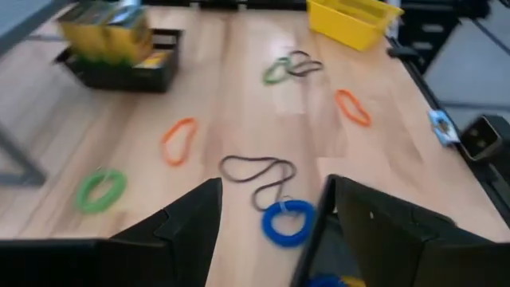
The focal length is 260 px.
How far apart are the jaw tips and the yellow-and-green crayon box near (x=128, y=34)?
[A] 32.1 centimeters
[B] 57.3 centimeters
A
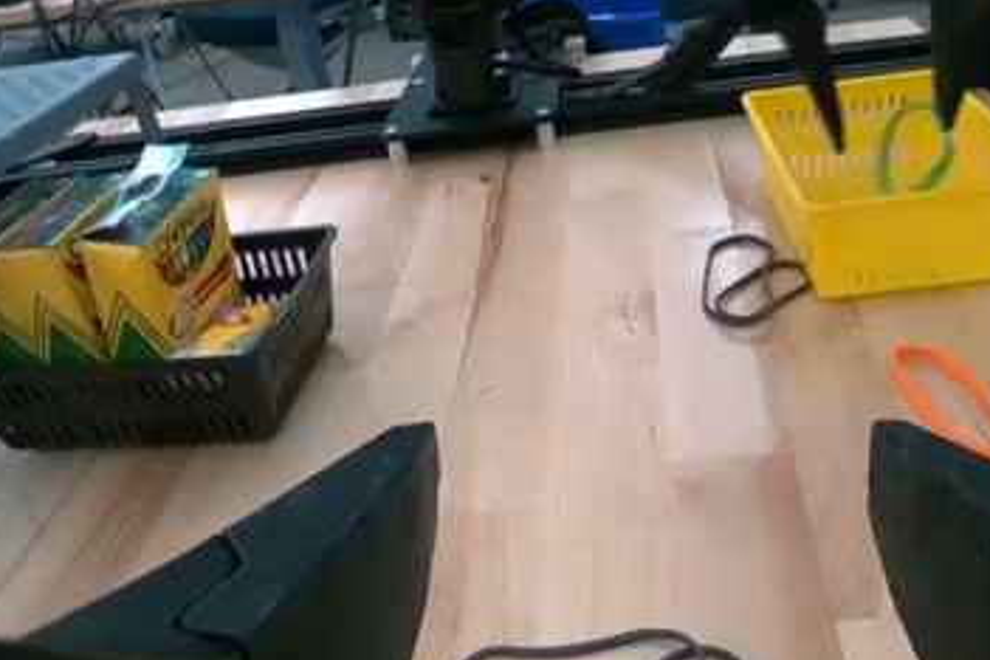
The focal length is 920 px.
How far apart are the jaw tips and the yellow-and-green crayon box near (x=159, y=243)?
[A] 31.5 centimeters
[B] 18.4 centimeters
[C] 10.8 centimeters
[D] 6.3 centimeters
A
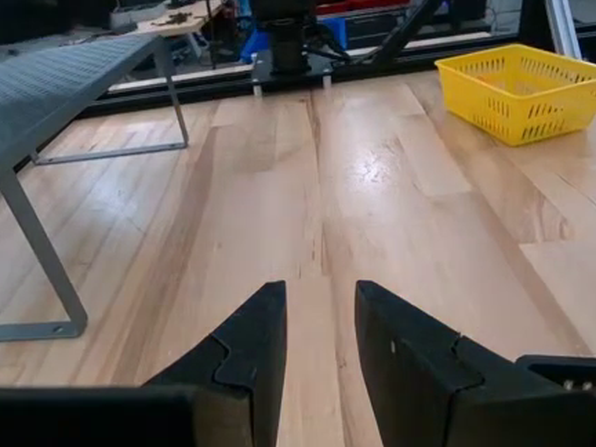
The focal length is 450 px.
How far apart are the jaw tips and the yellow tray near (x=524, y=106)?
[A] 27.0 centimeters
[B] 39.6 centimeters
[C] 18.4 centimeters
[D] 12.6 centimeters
B
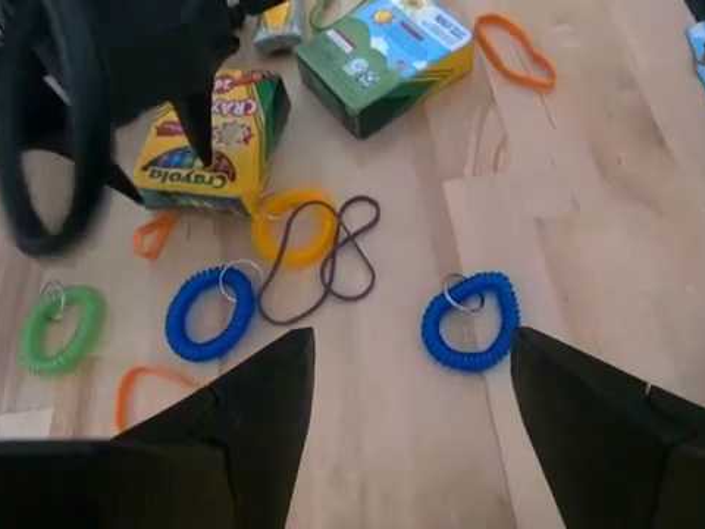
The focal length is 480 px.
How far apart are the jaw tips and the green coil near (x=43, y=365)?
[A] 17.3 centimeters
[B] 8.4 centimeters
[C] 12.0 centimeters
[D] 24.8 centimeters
D
